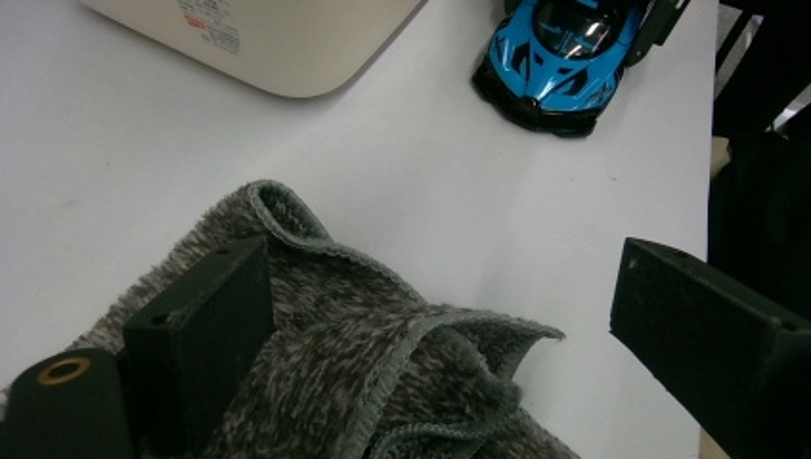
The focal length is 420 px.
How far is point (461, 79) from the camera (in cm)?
22.1
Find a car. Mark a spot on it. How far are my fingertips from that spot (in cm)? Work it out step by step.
Where the fingertips would meet: at (441, 257), depth ~ 11.4 cm
Car: at (547, 75), depth ~ 20.1 cm
Ahead = object depth - fingertip depth = 20.1 - 11.4 = 8.7 cm
Right of the fingertips ~ 5.9 cm
Down from the fingertips ~ -8.2 cm
Straight-line distance = sqrt(ahead**2 + right**2 + down**2) = sqrt(8.7**2 + 5.9**2 + (-8.2)**2) = 13.3 cm
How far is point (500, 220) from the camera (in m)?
0.18
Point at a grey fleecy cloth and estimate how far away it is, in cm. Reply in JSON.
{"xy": [379, 381], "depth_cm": 9.9}
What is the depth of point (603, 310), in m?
0.17
